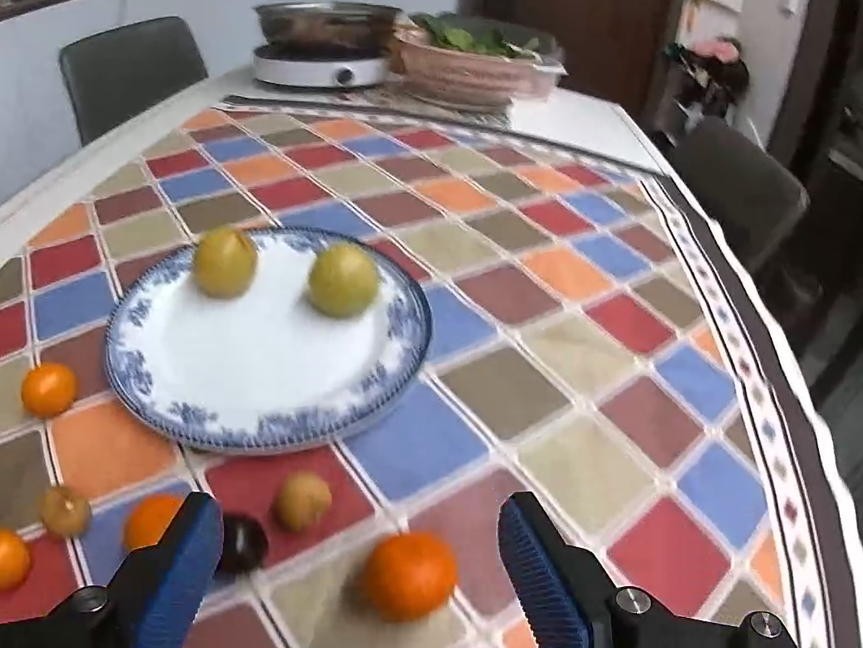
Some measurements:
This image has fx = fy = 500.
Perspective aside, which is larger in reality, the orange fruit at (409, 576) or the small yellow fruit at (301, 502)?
The orange fruit.
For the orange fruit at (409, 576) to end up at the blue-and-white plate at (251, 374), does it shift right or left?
Left.
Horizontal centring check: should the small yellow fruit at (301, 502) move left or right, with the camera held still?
Right.
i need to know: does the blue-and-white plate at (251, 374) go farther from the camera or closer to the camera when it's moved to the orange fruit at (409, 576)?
Closer.
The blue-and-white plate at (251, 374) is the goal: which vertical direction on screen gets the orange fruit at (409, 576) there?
Up.
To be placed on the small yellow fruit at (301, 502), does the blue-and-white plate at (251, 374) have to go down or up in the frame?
Down.
